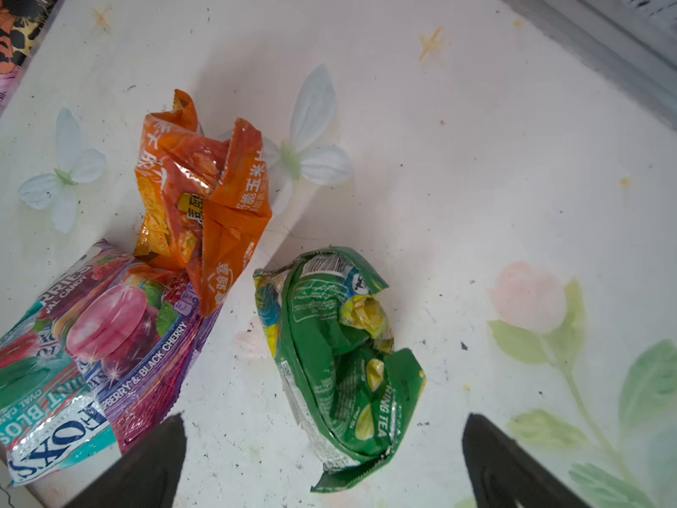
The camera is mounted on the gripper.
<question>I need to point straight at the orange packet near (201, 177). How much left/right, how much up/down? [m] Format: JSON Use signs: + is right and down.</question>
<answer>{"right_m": -0.068, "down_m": -0.059}</answer>
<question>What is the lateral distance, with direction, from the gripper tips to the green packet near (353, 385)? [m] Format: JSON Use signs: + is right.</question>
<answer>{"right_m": 0.016}</answer>
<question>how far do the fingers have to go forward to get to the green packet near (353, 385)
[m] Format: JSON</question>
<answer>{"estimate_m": 0.045}</answer>
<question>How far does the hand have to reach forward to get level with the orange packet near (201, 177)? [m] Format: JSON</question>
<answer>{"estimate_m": 0.105}</answer>
